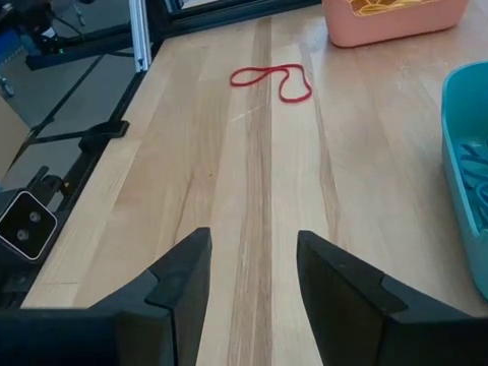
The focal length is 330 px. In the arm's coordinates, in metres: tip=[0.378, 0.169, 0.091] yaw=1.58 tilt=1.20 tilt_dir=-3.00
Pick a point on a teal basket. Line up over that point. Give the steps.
Teal basket: pixel (480, 112)
Where the gripper would land: (301, 351)
Error right in the picture ≈ 0.143 m
Error up in the picture ≈ 0.125 m
Picture right, in the arm's axes = (cos(yaw), sin(yaw)) = (cos(1.58), sin(1.58)) = (-0.009, 1.000)
Picture up, in the arm's axes = (-sin(yaw), cos(yaw)) = (-1.000, -0.009)
Move = error right * picture right + error up * picture up = 0.143 * (-0.009, 1.000) + 0.125 * (-1.000, -0.009) = (-0.126, 0.142) m
Goal = tip + move = (0.378, 0.169) + (-0.126, 0.142) = (0.252, 0.311) m
Length of the move = sqrt((-0.126)^2 + 0.142^2) = 0.190 m
Lined up before the move (within 0.02 m)? 0.190 >= 0.02, so no
